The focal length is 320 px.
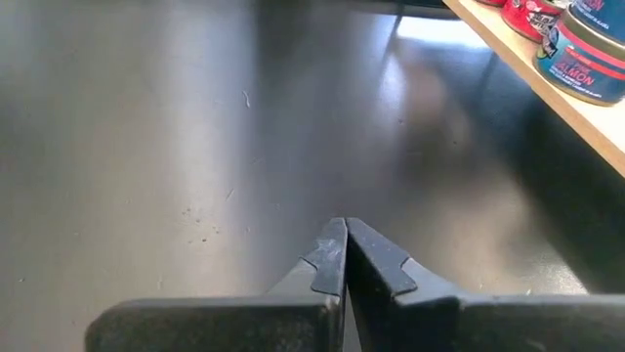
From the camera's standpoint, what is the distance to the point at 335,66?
0.962ft

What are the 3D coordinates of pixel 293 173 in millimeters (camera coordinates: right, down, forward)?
(-15, -2, 203)

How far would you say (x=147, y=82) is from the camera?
22.9 cm

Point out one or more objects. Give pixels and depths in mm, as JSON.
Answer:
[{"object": "blue-labelled tin", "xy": [586, 49], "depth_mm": 235}, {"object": "black mat", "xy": [195, 116], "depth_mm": 217}]

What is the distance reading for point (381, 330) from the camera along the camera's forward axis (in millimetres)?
66

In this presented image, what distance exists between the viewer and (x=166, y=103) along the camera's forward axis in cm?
21.9

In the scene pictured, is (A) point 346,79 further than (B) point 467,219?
Yes

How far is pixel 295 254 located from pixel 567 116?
0.24 metres

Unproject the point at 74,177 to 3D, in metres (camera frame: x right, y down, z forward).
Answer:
(-0.132, 0.000, 0.170)

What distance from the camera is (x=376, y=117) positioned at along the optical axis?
25.7cm

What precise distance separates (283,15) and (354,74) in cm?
11.6

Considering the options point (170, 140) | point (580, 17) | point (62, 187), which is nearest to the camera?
point (62, 187)

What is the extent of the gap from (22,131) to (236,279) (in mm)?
155

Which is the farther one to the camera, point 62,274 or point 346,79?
point 346,79

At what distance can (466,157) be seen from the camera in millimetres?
248

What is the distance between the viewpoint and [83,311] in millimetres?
133

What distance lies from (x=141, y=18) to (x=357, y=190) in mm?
249

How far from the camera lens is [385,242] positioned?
0.271ft
